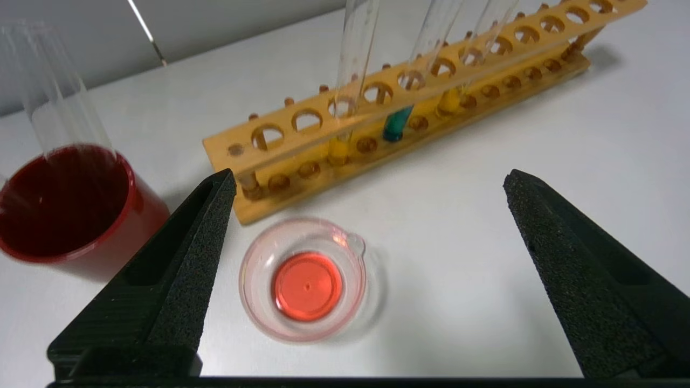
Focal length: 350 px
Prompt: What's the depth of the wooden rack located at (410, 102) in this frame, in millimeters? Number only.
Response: 269

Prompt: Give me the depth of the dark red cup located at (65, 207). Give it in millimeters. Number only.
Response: 248

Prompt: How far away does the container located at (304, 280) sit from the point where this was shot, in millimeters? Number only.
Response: 285

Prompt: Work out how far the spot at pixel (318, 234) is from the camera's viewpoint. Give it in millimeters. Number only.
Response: 303

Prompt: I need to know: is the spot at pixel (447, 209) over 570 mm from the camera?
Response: No

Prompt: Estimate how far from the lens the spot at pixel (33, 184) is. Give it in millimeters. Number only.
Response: 228

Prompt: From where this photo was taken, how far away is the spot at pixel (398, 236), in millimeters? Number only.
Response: 307

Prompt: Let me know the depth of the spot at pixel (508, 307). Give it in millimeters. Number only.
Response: 280

